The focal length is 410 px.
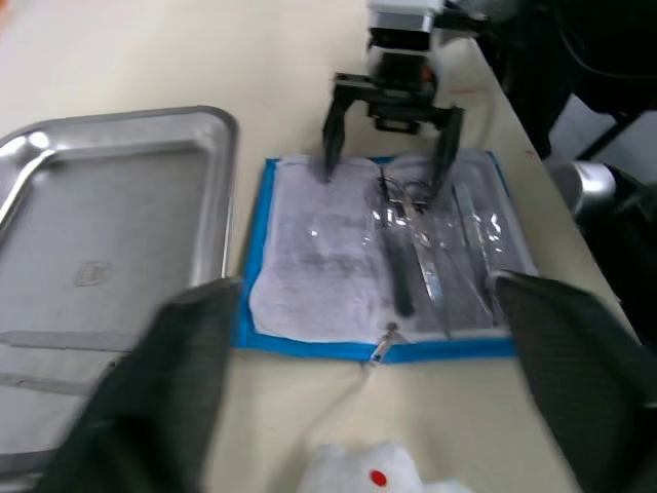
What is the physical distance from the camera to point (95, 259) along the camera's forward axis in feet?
0.918

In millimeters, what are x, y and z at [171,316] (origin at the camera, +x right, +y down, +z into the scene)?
(-28, 12, 71)

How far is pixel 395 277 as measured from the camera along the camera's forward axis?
0.803 ft

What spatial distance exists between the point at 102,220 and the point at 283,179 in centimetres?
14.1

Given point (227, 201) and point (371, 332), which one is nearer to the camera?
point (371, 332)

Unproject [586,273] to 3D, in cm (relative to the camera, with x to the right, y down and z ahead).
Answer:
(15.9, 1.7, 24.9)

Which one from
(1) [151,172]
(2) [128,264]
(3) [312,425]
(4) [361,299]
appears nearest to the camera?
(3) [312,425]

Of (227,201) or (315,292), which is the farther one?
(227,201)

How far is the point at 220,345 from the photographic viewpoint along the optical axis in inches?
3.29

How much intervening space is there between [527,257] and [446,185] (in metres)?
0.076

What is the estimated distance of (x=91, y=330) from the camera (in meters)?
0.246

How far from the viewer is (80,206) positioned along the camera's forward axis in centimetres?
31.5

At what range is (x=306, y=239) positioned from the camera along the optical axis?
259 mm

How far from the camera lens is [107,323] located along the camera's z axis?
248mm

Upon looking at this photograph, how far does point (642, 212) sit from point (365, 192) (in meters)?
0.239

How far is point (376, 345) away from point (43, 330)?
20.7 centimetres

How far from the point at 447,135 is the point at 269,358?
200 millimetres

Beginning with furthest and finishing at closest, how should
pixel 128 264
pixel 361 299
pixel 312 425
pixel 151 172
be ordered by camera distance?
1. pixel 151 172
2. pixel 128 264
3. pixel 361 299
4. pixel 312 425

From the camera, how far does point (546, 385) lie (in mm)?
78

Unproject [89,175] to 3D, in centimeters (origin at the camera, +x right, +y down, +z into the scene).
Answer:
(-20.3, -6.0, 33.8)

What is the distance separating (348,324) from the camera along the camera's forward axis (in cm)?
22.2

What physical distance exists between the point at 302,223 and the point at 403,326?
0.094m

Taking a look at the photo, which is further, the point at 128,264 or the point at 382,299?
the point at 128,264
